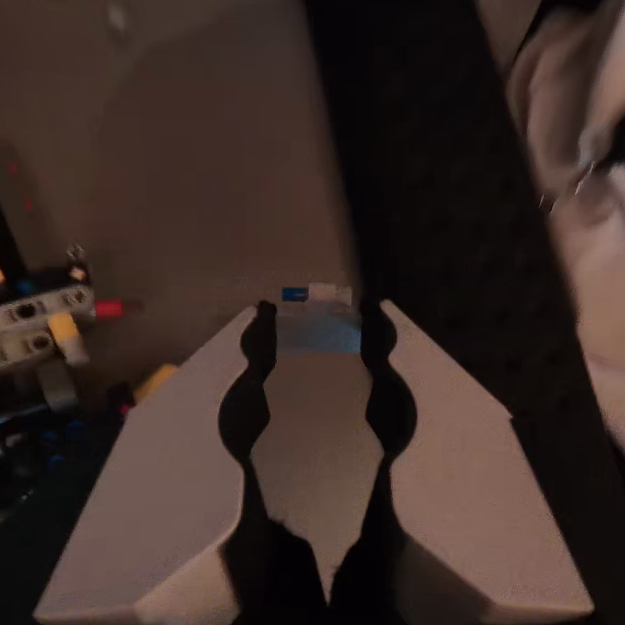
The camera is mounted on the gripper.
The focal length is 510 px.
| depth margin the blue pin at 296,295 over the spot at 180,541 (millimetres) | 76 |
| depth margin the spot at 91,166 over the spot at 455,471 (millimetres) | 136 |
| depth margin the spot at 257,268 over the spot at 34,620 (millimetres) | 163 |
